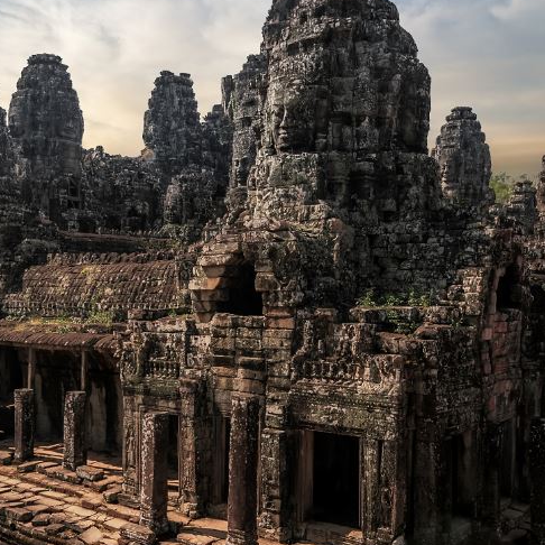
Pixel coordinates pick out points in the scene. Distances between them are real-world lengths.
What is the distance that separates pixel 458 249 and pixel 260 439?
6107mm

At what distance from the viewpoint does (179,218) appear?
3142 centimetres

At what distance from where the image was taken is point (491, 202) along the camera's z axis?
40.7 metres

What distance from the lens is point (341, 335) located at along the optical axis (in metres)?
10.4

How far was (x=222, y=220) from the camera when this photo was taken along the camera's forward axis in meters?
18.7

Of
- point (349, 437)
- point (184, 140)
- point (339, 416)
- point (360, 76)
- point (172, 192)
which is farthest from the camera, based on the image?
point (184, 140)

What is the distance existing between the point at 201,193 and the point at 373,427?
910 inches

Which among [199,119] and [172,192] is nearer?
[172,192]

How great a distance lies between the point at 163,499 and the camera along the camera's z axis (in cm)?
1091

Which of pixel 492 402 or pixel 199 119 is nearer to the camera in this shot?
pixel 492 402

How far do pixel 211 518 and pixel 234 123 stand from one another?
29.3m

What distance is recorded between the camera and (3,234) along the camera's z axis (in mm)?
20296

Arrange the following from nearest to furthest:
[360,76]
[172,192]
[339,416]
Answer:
[339,416], [360,76], [172,192]

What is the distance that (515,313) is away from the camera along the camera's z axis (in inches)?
483

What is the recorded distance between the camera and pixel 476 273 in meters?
10.9

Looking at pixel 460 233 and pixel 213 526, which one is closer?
pixel 213 526

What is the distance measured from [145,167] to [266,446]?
133ft

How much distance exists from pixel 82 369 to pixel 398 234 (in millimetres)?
7589

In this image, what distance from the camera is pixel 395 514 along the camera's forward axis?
966 centimetres

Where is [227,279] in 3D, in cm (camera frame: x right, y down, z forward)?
(-81, 13, 1218)

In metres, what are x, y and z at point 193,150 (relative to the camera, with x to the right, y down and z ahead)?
(-6.06, -9.23, 52.75)

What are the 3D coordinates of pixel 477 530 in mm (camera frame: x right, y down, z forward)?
(3194, 4054, 10949)

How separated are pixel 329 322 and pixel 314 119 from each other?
6937 millimetres
